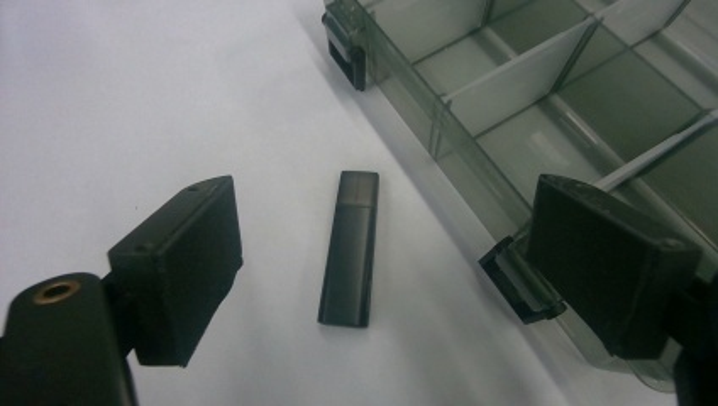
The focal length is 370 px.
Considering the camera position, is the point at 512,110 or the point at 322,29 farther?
the point at 322,29

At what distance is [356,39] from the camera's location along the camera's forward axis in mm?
148

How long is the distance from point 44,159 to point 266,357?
14.9cm

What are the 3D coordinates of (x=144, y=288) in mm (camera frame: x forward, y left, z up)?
(65, 38, -15)

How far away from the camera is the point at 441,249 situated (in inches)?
5.67

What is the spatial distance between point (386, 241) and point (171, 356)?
3.63 inches

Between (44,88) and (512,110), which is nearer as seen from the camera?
(512,110)

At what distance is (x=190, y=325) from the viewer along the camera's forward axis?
74mm

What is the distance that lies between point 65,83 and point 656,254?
256 mm

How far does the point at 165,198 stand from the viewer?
0.164m

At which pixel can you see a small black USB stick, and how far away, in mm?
(351,246), 139 mm

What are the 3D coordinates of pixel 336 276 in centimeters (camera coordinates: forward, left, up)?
(13.5, 0.8, -2.7)

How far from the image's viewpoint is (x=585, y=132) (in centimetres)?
15.4

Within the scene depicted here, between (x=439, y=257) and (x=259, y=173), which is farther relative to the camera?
(x=259, y=173)

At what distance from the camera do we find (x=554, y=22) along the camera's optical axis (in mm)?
142

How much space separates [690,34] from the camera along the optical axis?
16.7 cm

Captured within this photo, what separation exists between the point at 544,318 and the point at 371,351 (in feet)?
0.194

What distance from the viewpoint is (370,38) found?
14.2 cm
